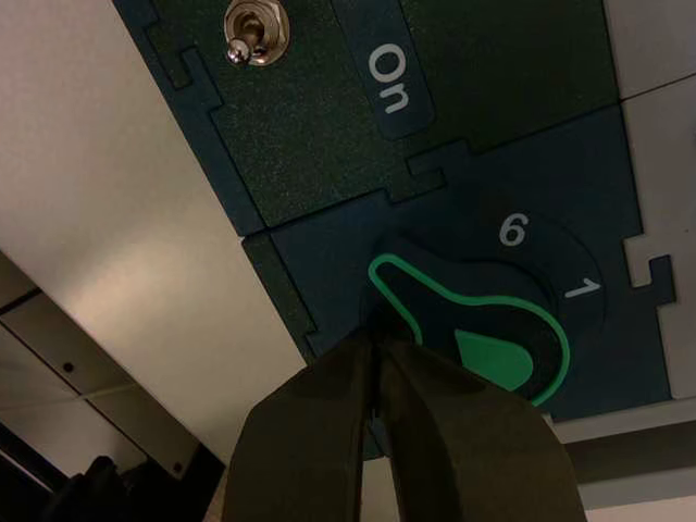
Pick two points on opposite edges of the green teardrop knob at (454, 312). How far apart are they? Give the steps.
Physical size ~ 5.9 cm
Opposite edges: (369, 270), (567, 369)
Apparent size = sqrt((567 - 369)**2 + (369 - 270)**2) = 221 px
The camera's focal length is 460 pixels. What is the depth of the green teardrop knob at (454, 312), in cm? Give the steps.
Depth = focal length * physical size / apparent size = 460 * 5.9 / 221 = 12.3 cm
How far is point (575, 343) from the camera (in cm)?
14.3
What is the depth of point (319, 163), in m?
0.129
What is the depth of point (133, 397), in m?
0.450
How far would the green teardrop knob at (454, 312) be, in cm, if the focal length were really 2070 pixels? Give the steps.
Depth = focal length * physical size / apparent size = 2070 * 5.9 / 221 = 55.3 cm
